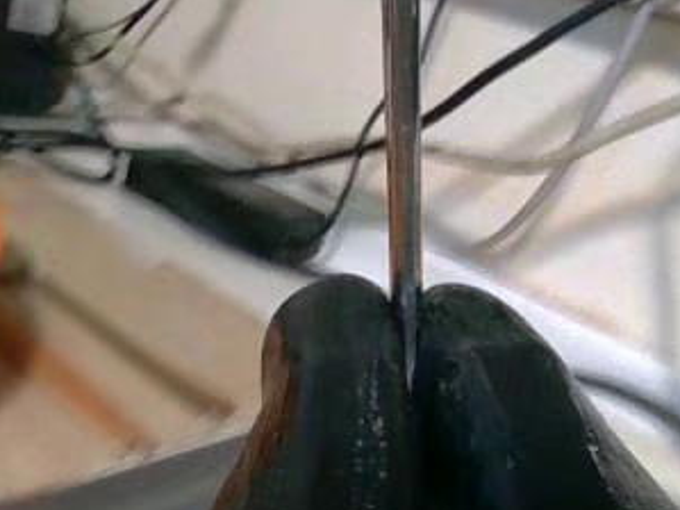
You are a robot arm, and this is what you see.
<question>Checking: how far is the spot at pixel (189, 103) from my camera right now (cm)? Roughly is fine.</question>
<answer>~67 cm</answer>
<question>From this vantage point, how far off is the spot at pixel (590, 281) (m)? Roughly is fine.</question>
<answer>~0.50 m</answer>
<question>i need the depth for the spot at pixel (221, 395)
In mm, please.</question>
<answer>~385 mm</answer>
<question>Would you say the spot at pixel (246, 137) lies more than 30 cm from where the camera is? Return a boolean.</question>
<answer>True</answer>
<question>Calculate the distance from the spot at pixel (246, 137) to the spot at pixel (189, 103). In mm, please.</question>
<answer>~71 mm</answer>
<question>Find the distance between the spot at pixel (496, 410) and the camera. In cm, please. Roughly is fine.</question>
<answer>~7 cm</answer>
